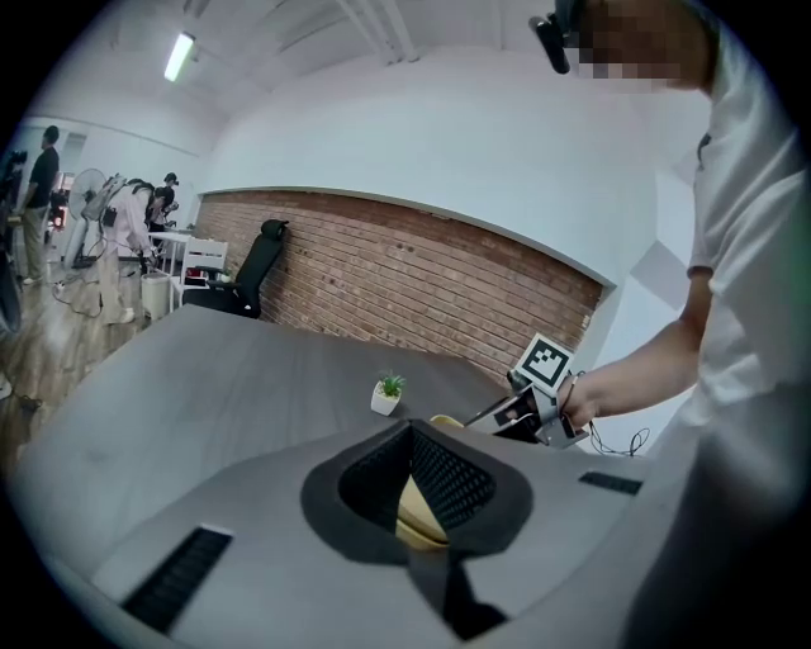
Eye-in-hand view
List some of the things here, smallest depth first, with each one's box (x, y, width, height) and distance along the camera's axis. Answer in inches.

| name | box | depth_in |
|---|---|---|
| small potted green plant | [371, 371, 35, 45] | 14.4 |
| black office chair | [182, 219, 107, 99] | 48.8 |

